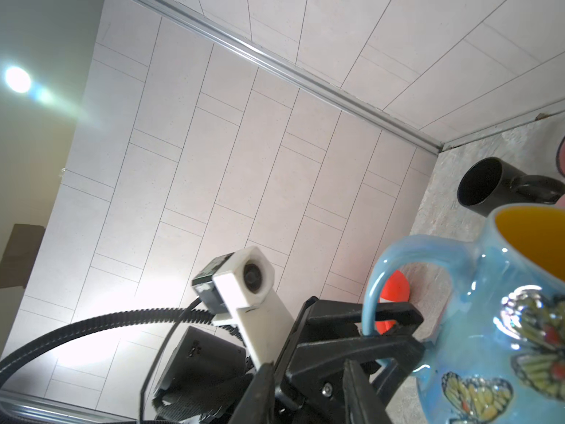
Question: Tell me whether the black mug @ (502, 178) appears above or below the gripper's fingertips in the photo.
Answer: above

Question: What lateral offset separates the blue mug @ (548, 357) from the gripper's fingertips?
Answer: 8.3 centimeters to the right

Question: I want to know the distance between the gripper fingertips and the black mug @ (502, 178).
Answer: 40.9 centimeters

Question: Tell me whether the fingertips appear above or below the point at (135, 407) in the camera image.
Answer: above

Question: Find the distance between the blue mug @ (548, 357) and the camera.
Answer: 8.6 centimeters

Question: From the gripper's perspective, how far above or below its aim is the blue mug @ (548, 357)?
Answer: 1.3 centimeters up

